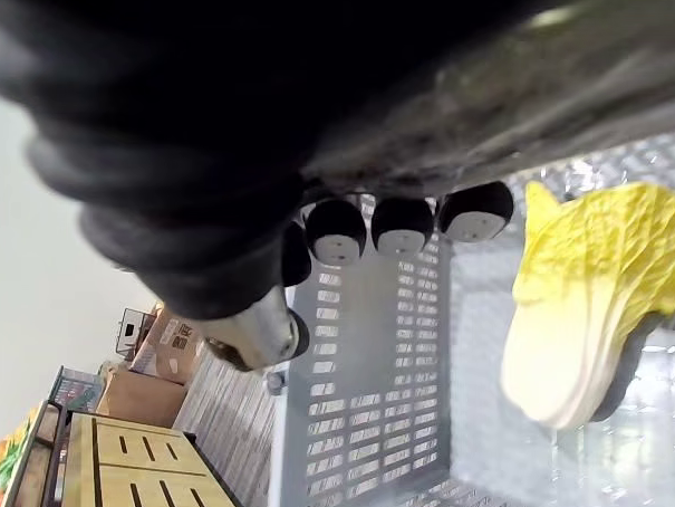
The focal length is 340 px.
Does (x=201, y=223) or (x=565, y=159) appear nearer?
(x=201, y=223)

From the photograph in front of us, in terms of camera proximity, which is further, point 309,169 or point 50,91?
point 309,169

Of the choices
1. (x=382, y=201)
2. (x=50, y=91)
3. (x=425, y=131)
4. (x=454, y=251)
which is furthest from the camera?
(x=454, y=251)

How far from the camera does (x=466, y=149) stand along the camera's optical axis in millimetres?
71

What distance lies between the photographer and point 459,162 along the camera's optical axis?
0.251 ft

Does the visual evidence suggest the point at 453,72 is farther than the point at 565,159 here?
No

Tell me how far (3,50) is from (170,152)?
20 millimetres

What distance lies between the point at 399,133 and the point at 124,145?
4.5 cm

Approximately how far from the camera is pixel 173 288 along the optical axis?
0.07 meters

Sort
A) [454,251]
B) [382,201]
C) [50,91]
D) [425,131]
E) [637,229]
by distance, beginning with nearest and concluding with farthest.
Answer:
[50,91] → [425,131] → [382,201] → [637,229] → [454,251]

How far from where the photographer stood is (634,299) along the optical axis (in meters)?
0.18

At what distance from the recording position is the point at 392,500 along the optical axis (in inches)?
9.55

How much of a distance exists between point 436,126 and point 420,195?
0.120 ft

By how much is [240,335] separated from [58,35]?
6.3 cm

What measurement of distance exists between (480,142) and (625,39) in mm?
25

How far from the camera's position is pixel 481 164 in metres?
0.08

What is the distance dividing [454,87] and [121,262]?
0.217ft

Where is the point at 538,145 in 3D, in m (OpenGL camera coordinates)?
(0.040, 0.022, -0.070)

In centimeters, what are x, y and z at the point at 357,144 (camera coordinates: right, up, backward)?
(0.4, 2.0, -6.3)

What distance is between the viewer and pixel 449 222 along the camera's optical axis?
4.32 inches

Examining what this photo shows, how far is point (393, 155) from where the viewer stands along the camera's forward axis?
0.07 m

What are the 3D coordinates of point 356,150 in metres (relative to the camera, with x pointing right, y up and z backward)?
(0.003, 0.020, -0.065)

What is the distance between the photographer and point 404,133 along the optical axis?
0.06 metres
